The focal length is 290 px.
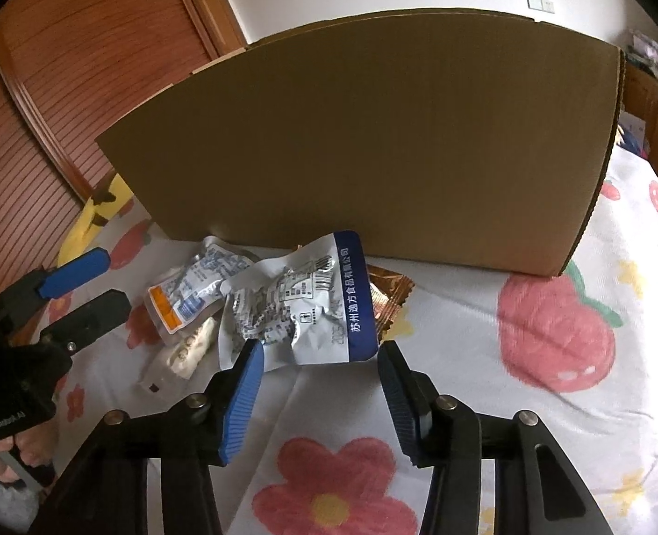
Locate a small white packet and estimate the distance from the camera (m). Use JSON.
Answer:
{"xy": [188, 350], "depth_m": 0.140}

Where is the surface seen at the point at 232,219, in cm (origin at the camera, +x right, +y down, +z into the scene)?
(-6.3, -3.1, 17.9)

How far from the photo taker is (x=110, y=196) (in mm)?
509

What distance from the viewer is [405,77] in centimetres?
7.8

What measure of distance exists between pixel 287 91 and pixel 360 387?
127mm

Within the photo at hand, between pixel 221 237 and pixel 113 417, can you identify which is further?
pixel 221 237

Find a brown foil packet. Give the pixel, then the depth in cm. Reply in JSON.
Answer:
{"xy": [389, 299], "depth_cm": 13.3}

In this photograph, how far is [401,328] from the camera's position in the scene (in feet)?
0.440

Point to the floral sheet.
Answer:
(561, 383)

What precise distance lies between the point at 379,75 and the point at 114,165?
20.5 cm

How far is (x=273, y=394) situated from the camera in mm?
128

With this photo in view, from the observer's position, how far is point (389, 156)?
107 millimetres

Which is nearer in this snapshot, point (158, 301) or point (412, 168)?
point (412, 168)

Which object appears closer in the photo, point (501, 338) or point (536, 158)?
point (536, 158)

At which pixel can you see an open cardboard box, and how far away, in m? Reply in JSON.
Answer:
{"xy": [365, 135], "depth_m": 0.102}

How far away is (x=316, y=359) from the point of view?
0.114 meters

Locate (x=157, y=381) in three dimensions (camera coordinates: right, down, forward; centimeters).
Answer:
(-10.3, 6.9, 14.2)

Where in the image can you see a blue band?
(355,299)

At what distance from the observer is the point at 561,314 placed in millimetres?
110

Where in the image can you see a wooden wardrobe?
(47, 103)

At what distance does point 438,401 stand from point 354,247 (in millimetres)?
86

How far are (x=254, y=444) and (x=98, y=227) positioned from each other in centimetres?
66.6

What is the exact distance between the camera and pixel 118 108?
1.862 ft
